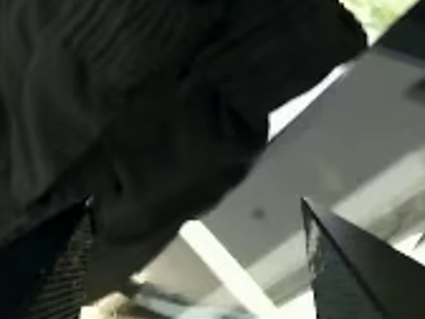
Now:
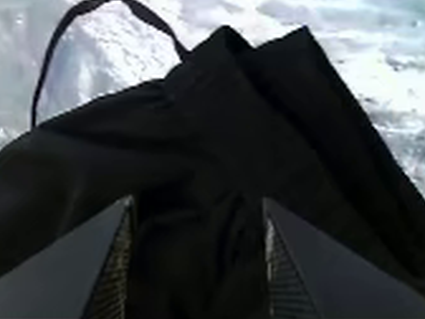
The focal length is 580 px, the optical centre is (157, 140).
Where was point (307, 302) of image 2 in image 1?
on the gripper
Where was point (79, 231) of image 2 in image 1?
on the gripper
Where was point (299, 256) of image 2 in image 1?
on the gripper
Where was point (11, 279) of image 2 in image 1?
on the gripper
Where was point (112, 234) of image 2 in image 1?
on the gripper
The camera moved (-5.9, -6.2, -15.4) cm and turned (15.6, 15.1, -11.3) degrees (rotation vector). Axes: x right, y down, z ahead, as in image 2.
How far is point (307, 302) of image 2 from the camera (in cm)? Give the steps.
Same point in image 1: it moves with the camera, so can't triangulate
Depth by eye ~ 14.0 cm
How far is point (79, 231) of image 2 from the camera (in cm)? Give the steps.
Same point in image 1: it moves with the camera, so can't triangulate
Depth by eye ~ 14.5 cm
